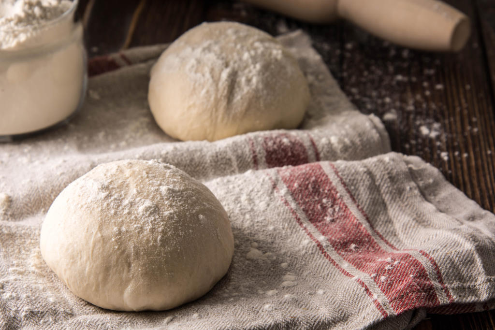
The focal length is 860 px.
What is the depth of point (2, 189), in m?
0.673
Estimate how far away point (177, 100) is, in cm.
76.6
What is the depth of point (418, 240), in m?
0.647
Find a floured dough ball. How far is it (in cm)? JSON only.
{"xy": [137, 237], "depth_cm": 57.5}
